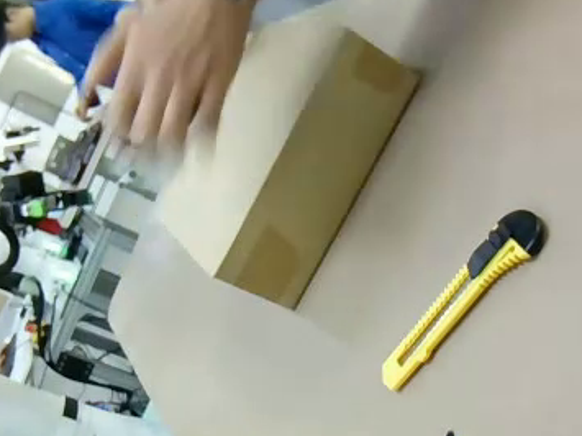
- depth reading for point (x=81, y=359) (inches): 90.5
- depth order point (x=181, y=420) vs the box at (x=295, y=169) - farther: point (x=181, y=420)
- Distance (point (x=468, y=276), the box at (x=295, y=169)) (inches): 7.6
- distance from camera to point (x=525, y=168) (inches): 14.8
